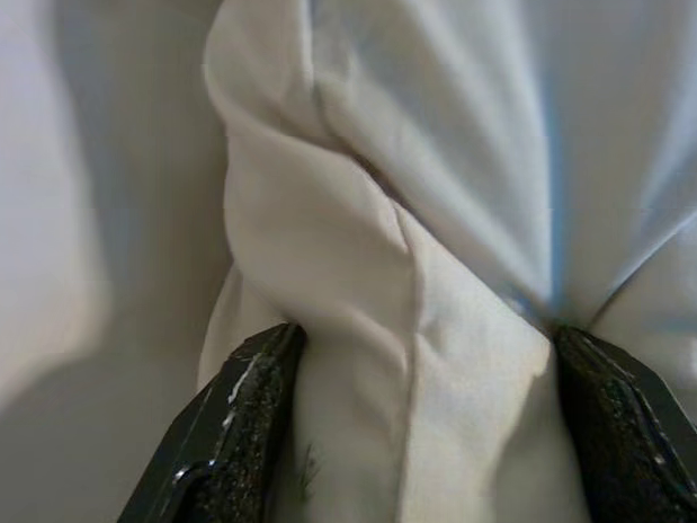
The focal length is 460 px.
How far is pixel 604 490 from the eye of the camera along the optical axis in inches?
3.13

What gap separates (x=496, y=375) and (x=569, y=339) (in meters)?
0.021

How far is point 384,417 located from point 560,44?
0.079 m

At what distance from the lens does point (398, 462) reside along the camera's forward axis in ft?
0.259

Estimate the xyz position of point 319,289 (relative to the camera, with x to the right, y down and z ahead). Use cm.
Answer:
(-0.6, 0.6, 10.0)

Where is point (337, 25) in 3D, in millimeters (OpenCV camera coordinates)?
(-2, -46, 88)

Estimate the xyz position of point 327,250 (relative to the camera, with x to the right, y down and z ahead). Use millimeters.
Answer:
(-4, -2, 98)

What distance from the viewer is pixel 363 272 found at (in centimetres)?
9.3

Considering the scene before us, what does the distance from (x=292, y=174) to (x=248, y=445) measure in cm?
5.4

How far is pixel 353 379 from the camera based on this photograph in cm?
9.0

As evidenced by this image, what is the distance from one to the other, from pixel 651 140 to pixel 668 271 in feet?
0.089

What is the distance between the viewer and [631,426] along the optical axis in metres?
0.075

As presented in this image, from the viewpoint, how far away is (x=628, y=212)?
0.096m

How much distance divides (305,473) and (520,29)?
3.81 inches

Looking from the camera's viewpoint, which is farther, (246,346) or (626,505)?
(246,346)

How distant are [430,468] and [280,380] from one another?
0.106 ft

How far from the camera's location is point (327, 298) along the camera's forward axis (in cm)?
9.8

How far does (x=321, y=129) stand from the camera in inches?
3.71

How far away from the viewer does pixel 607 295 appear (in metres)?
0.101

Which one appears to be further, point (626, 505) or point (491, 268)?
point (491, 268)
